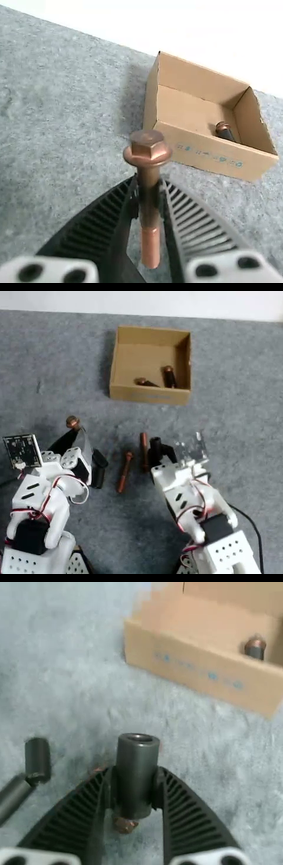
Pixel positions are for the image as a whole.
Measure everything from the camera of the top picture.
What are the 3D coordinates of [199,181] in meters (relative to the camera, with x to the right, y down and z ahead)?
(0.065, 0.045, 0.298)

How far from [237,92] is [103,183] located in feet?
0.846

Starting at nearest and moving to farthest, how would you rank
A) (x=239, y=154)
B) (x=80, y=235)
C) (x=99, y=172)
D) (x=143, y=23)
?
1. (x=80, y=235)
2. (x=99, y=172)
3. (x=239, y=154)
4. (x=143, y=23)

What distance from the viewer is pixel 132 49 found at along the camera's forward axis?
44.6 cm

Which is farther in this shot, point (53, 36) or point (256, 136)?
point (53, 36)

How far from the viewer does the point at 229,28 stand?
1.380 feet

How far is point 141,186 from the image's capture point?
117 mm

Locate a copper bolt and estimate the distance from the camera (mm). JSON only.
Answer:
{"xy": [148, 200], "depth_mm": 118}

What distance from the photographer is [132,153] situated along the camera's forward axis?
0.112m

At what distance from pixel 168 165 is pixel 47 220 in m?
0.136

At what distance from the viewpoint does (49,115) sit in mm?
292

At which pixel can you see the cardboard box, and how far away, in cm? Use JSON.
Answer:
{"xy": [205, 154], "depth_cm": 29.2}

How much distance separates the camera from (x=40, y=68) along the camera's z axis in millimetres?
338

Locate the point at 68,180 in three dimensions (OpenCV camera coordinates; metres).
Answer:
(-0.067, 0.035, 0.248)

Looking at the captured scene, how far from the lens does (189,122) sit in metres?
0.362

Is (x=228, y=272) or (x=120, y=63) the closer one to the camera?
(x=228, y=272)

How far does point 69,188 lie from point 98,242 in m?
0.163

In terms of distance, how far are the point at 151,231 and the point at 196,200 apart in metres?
0.034

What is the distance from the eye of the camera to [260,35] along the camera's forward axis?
42.8 cm
